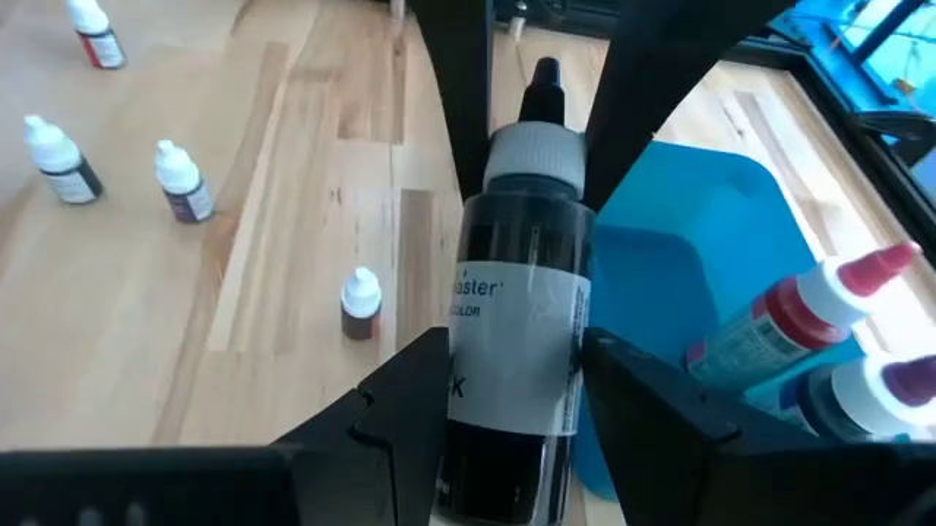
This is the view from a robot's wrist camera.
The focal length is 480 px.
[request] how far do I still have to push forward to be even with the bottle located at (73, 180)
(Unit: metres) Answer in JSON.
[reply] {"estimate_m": 0.137}
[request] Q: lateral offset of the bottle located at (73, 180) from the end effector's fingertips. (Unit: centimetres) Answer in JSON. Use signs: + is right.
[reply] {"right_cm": -21.2}
